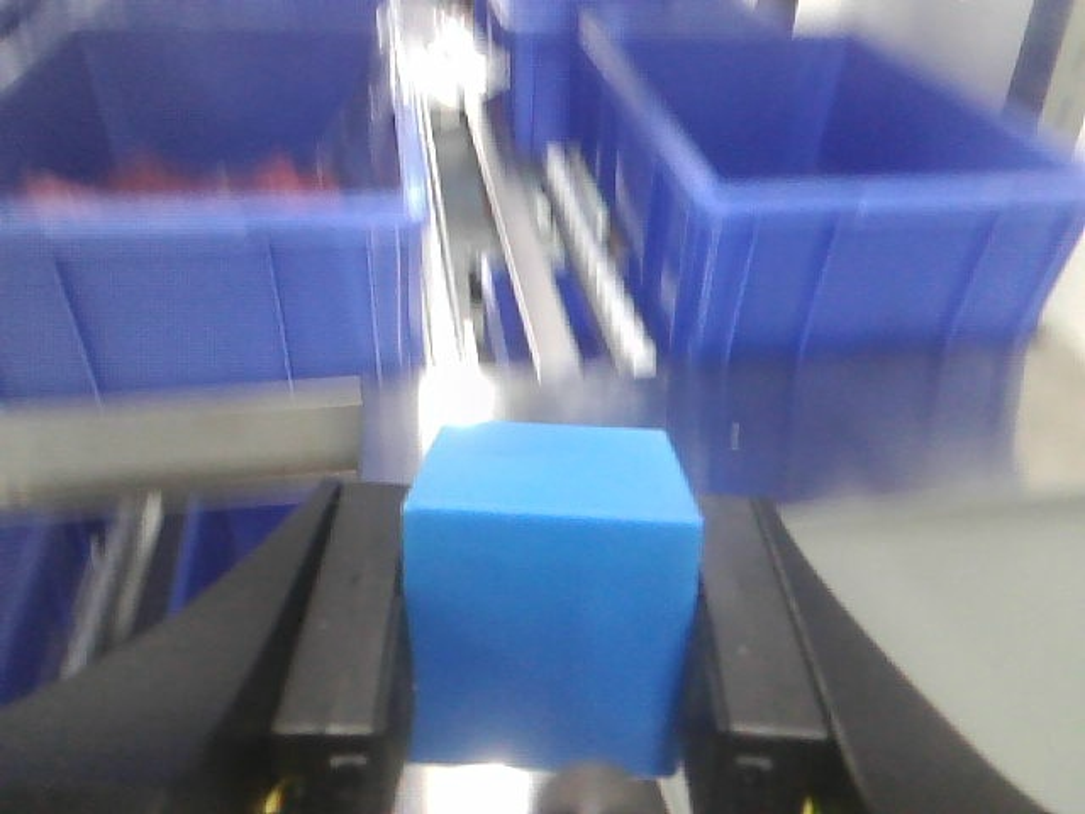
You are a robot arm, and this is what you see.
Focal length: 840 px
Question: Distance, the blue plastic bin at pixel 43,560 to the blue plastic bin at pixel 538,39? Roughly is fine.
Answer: around 84 cm

